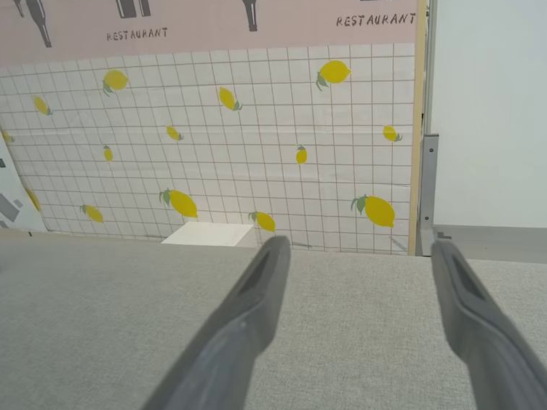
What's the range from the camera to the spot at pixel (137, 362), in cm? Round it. 34 centimeters
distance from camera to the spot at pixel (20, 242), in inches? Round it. 26 inches
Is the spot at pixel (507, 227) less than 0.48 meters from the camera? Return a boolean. false
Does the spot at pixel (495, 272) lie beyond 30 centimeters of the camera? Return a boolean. true
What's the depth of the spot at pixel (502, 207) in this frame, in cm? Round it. 97 centimeters
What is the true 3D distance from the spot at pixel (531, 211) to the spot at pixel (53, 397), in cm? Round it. 113 centimeters
